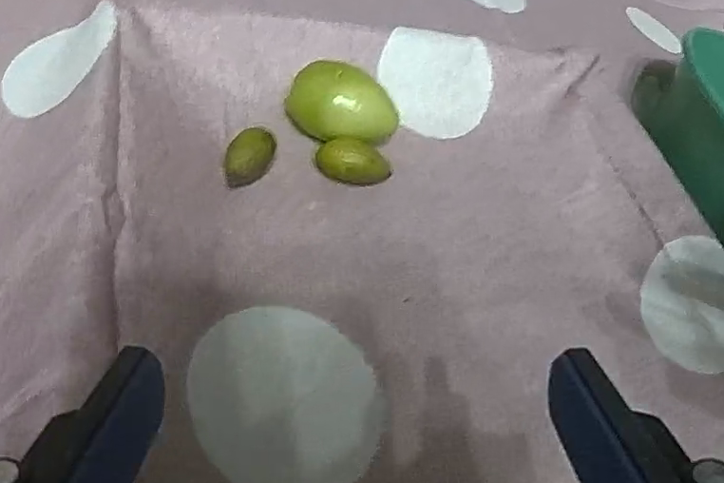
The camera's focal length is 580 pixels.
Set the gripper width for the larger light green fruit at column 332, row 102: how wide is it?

1.3 in.

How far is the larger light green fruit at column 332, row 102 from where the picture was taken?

9.7 in.

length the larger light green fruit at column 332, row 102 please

1.9 in.

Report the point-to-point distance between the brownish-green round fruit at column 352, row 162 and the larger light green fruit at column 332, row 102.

1.1 in.

